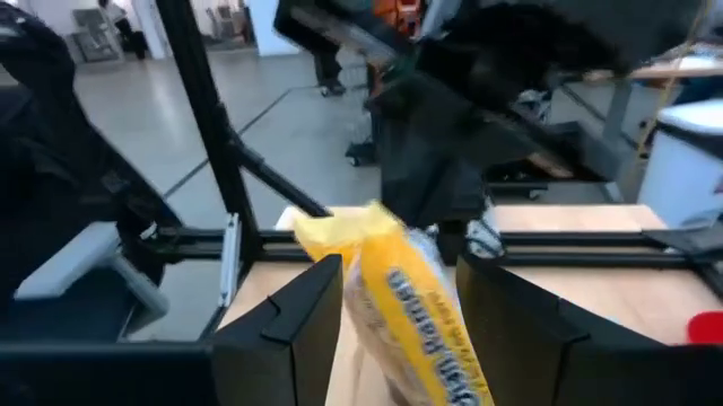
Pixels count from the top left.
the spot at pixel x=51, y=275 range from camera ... 78.6 centimeters
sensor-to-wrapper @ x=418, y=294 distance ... 14.8 centimeters
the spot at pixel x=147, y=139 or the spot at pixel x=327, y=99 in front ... the spot at pixel x=147, y=139
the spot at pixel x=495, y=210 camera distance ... 73.2 centimeters
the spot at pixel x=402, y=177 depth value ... 17.2 centimeters
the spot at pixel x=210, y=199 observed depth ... 257.9 centimeters
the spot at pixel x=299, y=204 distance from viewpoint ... 59.9 centimeters
